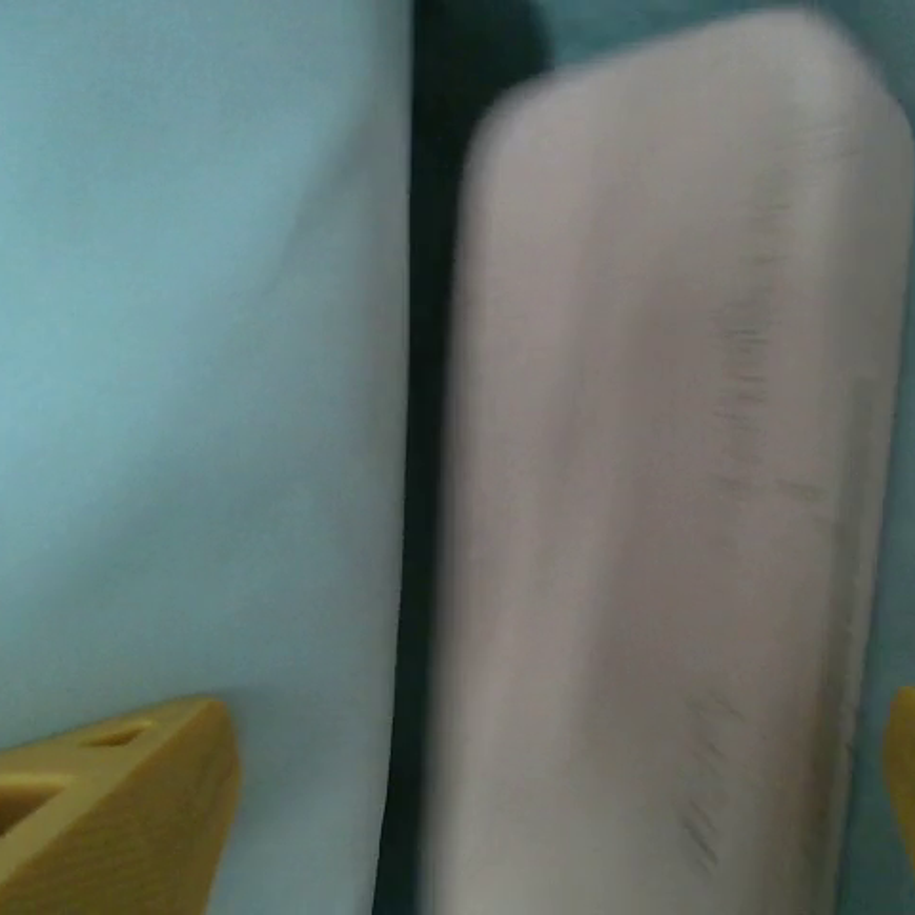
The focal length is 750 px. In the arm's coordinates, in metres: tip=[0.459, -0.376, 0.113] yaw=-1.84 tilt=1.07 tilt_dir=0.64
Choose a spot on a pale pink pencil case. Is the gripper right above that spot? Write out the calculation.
Pale pink pencil case: at (660, 496)
Going straight down, the gripper lands at: (611, 726)
Offset right in the image ≈ 0.009 m
Offset up in the image ≈ 0.030 m
Image right, in the arm's axes = (cos(yaw), sin(yaw)) = (cos(-1.84), sin(-1.84)) = (-0.266, -0.964)
Image up, in the arm's axes = (-sin(yaw), cos(yaw)) = (0.964, -0.266)
Move = offset right × image right + offset up × image up = 0.009 × (-0.266, -0.964) + 0.030 × (0.964, -0.266) = (0.027, -0.017) m
Target = tip + move = (0.459, -0.376) + (0.027, -0.017) = (0.486, -0.393) m
Distance to move = √(0.027² + (-0.017)²) = 0.032 m
Lined up (within 0.02 m)? 0.032 ≥ 0.02, so no
